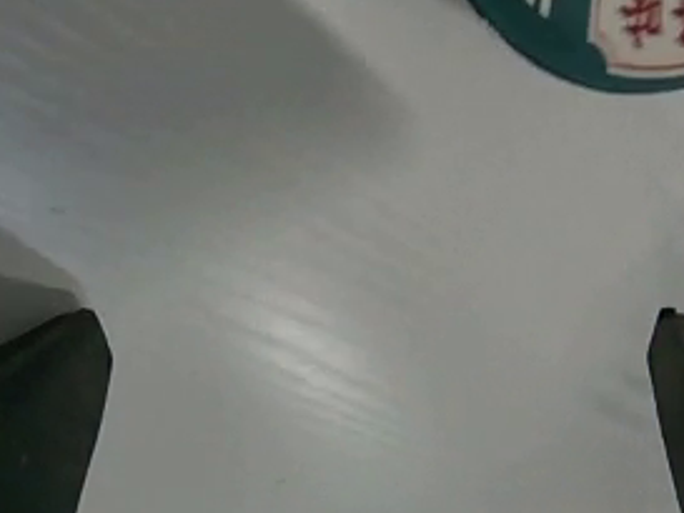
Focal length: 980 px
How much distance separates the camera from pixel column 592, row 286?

about 0.239 meters

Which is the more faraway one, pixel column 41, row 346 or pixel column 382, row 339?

pixel column 382, row 339

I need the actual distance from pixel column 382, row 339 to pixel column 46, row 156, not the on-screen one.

about 0.090 meters

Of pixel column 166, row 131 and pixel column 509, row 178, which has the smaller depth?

pixel column 166, row 131

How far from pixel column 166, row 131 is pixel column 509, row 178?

about 0.079 meters

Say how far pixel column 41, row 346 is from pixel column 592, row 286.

about 0.149 meters

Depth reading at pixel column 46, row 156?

about 0.130 meters

